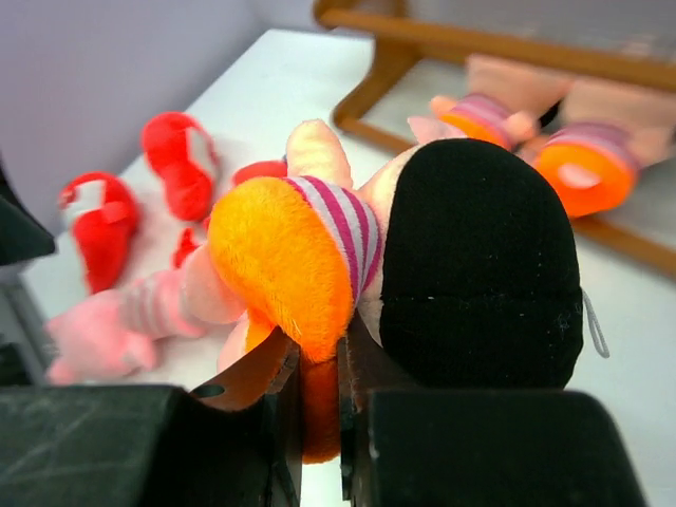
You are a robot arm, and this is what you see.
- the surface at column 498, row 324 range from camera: 132 mm
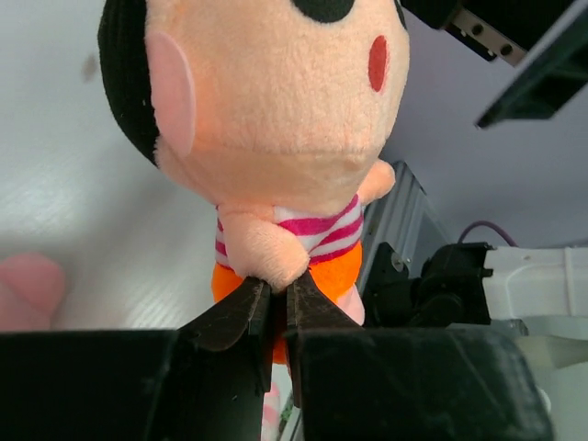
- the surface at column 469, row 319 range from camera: 364 mm
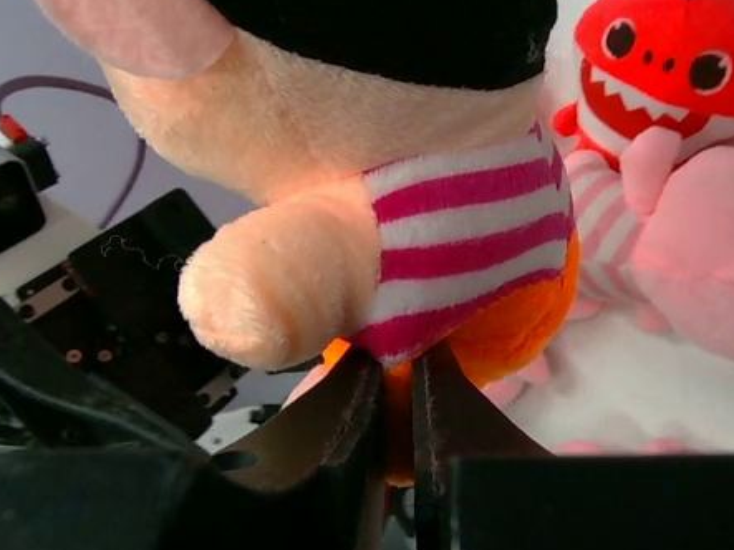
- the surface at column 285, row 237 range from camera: 111 mm
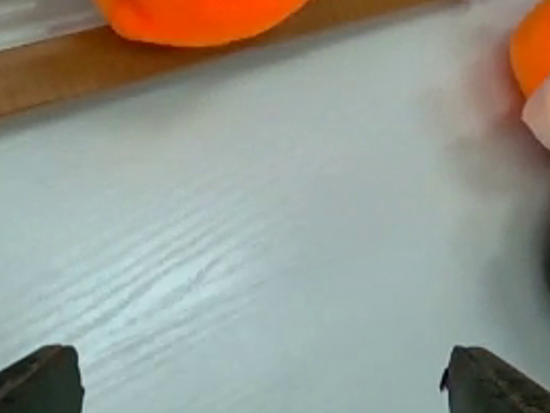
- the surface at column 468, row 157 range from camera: 354 mm
